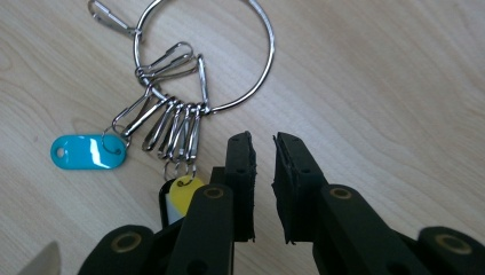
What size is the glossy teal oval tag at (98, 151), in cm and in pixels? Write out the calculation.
Actual size ~ 4.5 cm
Edges: (50, 151), (125, 151)
Size in pixels = 125 - 50 = 75 px
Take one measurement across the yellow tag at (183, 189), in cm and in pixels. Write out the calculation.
Actual size ~ 1.9 cm
Edges: (174, 207), (190, 178)
Size in pixels = sqrt((190 - 174)**2 + (207 - 178)**2) = 33 px
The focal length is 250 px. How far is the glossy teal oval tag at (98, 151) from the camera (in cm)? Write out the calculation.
Distance from the camera = focal length * actual size / size in pixels = 250 * 4.5 / 75 = 15.0 cm
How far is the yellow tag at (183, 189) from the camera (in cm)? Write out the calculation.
Distance from the camera = focal length * actual size / size in pixels = 250 * 1.9 / 33 = 14.4 cm
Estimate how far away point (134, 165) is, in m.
0.156
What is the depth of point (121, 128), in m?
0.156
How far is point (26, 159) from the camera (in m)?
0.154
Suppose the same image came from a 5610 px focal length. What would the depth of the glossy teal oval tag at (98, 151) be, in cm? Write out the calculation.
Distance from the camera = focal length * actual size / size in pixels = 5610 * 4.5 / 75 = 336.6 cm
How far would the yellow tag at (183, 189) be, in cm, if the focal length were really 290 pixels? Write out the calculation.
Distance from the camera = focal length * actual size / size in pixels = 290 * 1.9 / 33 = 16.7 cm
